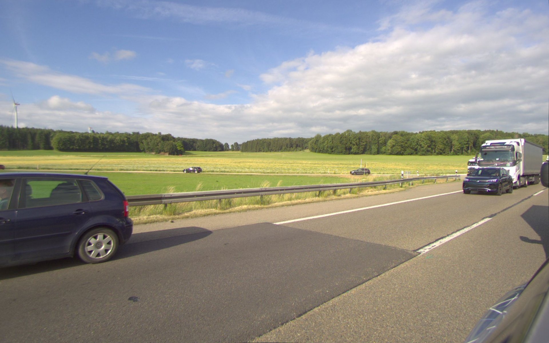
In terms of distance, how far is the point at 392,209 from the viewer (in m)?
10.7

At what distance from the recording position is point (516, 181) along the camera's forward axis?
69.7 feet

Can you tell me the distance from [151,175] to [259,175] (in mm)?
23453

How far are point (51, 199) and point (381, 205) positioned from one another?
10865 mm

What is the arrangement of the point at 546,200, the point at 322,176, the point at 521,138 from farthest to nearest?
the point at 322,176 > the point at 521,138 > the point at 546,200

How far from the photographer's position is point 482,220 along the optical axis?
8226 millimetres

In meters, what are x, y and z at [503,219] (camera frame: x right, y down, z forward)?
(6.96, 1.46, 8.49)

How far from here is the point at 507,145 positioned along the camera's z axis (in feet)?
71.7

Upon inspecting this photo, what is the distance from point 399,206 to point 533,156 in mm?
22944

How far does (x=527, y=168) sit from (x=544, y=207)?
52.6 ft

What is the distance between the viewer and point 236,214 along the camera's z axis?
30.8 ft

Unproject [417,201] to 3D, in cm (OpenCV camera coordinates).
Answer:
(683, 150, 1320)

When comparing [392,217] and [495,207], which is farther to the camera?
[495,207]

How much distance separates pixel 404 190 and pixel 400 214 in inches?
452

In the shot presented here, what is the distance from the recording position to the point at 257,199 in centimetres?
1167

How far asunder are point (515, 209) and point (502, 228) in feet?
15.3

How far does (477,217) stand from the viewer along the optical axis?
8837 mm

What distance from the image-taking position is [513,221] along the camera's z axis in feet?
26.5

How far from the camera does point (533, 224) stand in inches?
301

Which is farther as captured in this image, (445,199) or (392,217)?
(445,199)

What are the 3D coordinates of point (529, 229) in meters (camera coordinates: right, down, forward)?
(6.40, 1.45, 7.03)

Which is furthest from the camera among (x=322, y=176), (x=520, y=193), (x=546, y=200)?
(x=322, y=176)

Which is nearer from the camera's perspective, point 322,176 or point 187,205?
point 187,205
